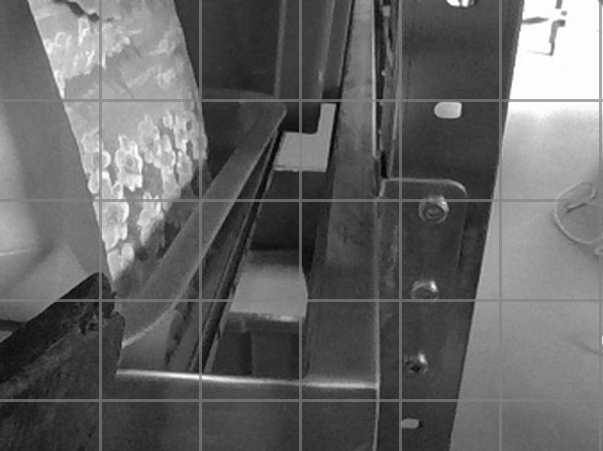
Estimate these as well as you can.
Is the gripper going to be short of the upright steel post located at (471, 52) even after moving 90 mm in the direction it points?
yes
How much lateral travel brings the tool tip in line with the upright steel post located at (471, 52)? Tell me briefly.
From here, 33 mm right.
